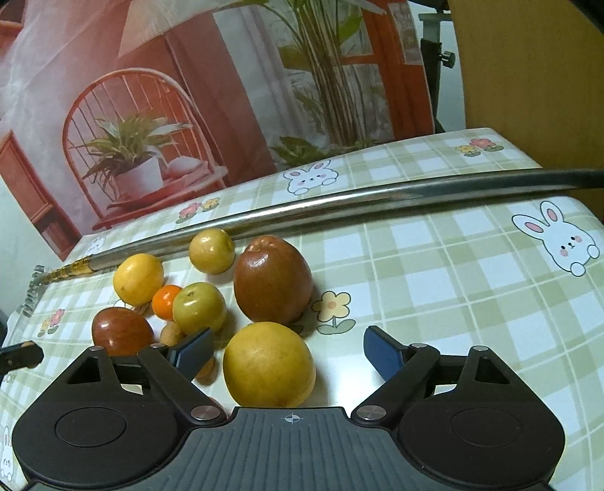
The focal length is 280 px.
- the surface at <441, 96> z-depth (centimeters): 68.1
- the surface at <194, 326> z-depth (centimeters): 21.7
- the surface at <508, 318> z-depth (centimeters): 15.4
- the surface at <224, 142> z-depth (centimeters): 59.5
